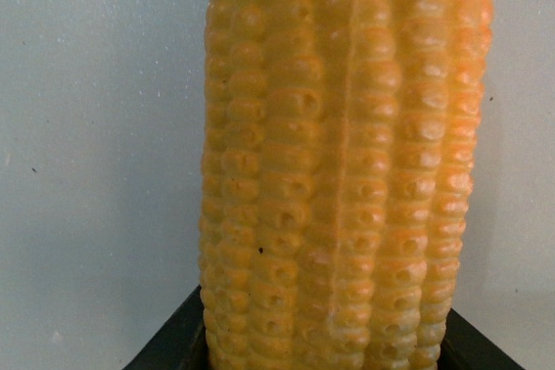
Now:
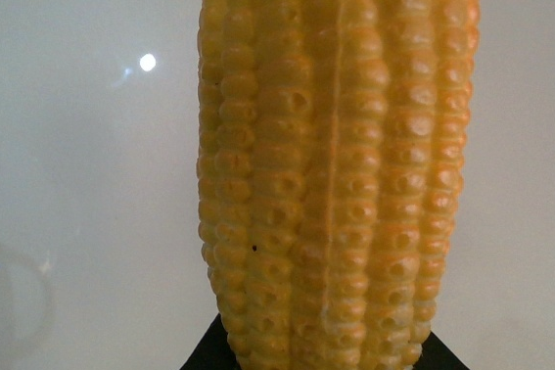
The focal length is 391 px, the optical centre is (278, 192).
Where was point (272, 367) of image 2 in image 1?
moved
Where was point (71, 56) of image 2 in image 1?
out of view
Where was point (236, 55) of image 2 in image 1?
moved
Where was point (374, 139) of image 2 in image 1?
moved
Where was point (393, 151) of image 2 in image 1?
moved
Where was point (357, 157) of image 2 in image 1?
moved
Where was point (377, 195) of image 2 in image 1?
moved
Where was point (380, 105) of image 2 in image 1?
moved
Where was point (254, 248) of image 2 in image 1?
moved
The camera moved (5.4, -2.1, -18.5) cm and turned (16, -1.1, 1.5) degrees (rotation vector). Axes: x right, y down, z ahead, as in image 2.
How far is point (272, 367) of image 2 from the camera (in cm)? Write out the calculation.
In image 1: it moved, so can't triangulate
Depth ≈ 6.5 cm
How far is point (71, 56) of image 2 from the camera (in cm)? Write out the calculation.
In image 1: out of view, so can't triangulate
Depth ≈ 34.1 cm
